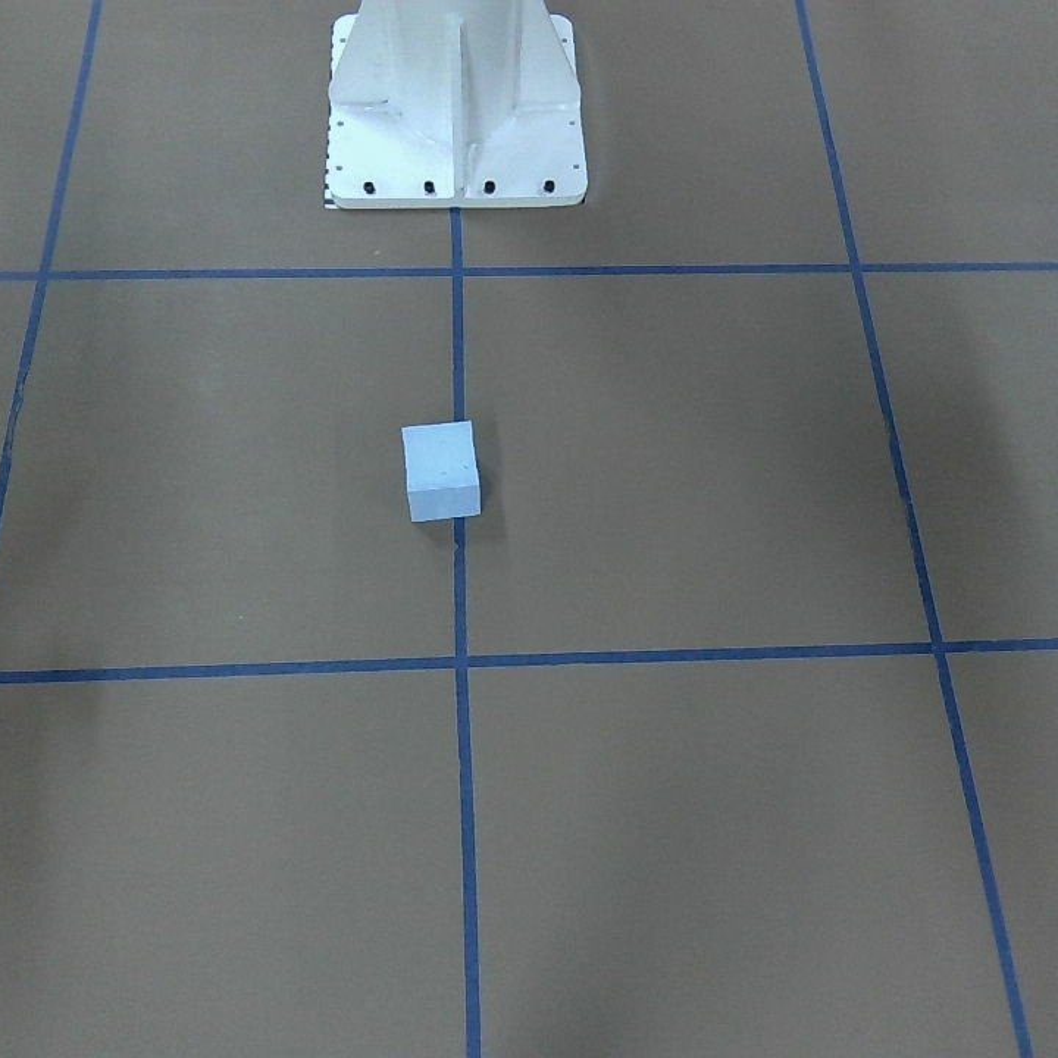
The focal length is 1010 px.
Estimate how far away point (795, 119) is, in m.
1.10
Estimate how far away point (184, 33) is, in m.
1.11
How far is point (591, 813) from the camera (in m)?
0.79
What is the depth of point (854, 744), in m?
0.82
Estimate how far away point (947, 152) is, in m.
1.09
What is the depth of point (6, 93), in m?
1.07
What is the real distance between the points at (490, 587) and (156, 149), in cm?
59.2
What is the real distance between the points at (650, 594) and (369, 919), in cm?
34.2
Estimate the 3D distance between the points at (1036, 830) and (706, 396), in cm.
46.0
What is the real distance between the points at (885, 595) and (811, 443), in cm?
15.7
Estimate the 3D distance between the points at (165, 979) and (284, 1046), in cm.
9.9
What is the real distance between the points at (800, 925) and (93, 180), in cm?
94.8
